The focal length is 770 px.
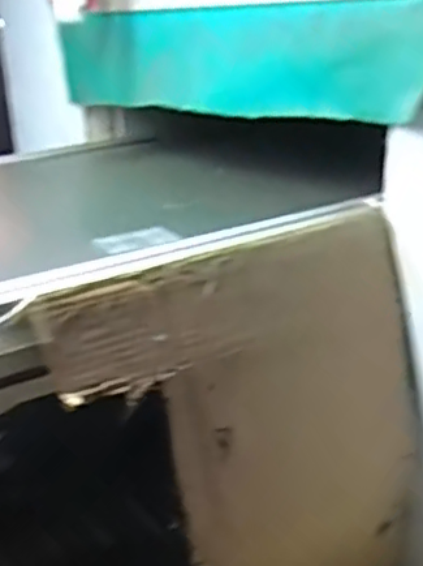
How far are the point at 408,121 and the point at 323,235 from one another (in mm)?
113

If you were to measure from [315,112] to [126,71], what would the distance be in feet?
1.135

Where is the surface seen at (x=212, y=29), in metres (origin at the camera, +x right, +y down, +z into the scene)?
(0.000, -0.272, 0.879)

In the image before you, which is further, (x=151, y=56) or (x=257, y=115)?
(x=151, y=56)

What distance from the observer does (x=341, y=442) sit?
0.690m

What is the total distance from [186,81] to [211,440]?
18.67 inches

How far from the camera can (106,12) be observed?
101.3 cm

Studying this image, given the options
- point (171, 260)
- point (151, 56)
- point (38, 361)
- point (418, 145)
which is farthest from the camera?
point (151, 56)

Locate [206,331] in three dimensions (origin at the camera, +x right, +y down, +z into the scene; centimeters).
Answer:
(-0.4, 3.9, 59.9)

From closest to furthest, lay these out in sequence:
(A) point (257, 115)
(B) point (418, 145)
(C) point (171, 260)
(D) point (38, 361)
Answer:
(D) point (38, 361) < (C) point (171, 260) < (B) point (418, 145) < (A) point (257, 115)

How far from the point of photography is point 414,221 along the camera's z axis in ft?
2.310

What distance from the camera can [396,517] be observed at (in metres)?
0.766

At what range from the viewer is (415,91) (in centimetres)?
66.5

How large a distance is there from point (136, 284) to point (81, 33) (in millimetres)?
569

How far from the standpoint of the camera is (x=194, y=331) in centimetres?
59.3

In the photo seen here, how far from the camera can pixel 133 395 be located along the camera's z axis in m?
0.567

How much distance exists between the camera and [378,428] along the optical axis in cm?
70.6

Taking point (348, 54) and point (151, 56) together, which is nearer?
point (348, 54)

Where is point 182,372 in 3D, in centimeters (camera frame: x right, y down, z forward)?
(-2.2, 6.9, 58.7)

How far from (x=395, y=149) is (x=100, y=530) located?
549 millimetres

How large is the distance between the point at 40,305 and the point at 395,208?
346 mm

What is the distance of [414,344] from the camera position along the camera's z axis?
0.716 metres

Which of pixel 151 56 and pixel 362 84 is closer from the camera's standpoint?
pixel 362 84
